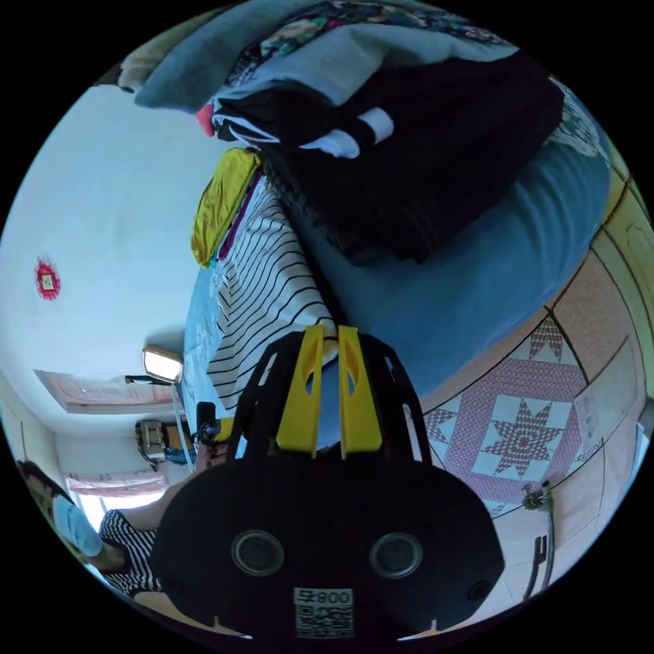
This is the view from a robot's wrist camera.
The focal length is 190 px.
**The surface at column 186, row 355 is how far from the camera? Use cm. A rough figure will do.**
About 133 cm.

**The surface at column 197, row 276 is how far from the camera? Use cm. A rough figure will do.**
About 109 cm.

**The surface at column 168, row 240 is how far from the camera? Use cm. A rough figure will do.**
About 83 cm.

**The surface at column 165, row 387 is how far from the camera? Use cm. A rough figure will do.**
About 205 cm.

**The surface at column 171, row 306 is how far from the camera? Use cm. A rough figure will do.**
About 117 cm.

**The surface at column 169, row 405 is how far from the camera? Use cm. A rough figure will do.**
About 240 cm.

